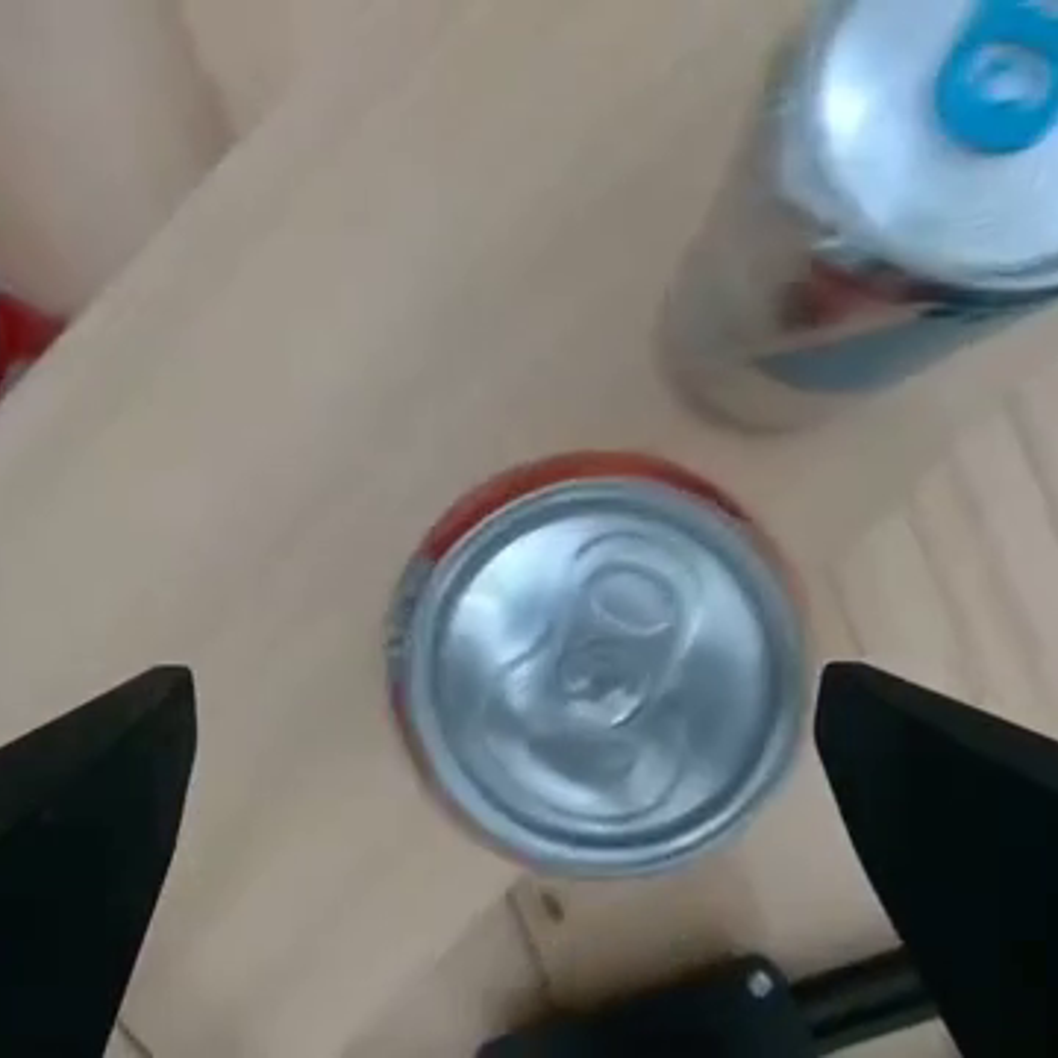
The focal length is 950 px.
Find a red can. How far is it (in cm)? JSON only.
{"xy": [598, 674], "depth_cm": 13.2}
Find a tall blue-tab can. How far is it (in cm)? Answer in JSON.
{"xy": [980, 148], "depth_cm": 11.3}
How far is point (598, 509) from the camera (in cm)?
13.2
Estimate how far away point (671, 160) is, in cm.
25.0
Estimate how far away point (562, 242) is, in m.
0.253
